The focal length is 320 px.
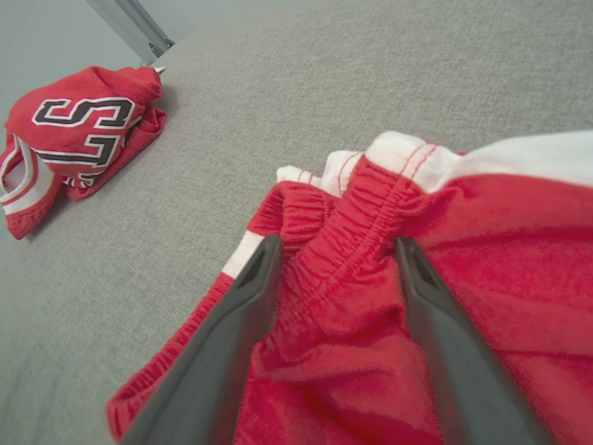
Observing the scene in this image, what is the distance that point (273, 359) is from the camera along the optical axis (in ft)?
0.359

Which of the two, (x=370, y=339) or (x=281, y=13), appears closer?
(x=370, y=339)

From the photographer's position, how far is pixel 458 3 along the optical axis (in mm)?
189

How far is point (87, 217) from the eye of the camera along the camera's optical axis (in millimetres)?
273

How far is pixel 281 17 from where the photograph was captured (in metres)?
0.303

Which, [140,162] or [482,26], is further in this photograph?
[140,162]

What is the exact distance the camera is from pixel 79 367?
0.194m

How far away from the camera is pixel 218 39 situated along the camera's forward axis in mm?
355

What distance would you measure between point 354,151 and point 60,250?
0.845 feet

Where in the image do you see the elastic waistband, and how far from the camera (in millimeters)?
[359, 207], 112 millimeters

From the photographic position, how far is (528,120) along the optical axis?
12.1 centimetres

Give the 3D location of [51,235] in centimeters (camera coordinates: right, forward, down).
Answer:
(-21.5, 29.8, 1.2)

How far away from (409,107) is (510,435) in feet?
0.468

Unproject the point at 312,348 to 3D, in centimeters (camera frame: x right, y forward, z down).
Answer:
(0.6, 11.0, 4.3)

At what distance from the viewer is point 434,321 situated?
0.245 feet

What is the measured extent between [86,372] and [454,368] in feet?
0.660

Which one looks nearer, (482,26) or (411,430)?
(411,430)

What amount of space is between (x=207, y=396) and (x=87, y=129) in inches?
9.96
